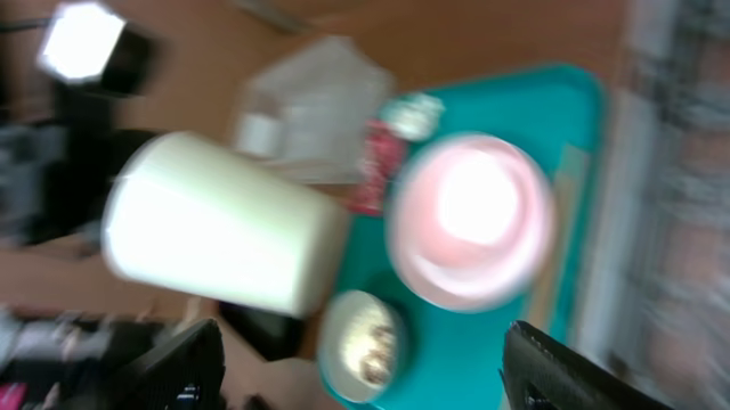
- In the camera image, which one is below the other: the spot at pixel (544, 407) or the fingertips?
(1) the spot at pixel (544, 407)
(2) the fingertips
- 1
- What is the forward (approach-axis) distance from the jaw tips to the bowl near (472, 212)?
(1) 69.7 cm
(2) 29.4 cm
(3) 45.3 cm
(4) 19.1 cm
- 2
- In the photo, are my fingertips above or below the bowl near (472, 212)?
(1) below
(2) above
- 1
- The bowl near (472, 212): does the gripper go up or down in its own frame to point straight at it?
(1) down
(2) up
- 1
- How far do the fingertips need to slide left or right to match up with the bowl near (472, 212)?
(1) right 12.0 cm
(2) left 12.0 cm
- 1
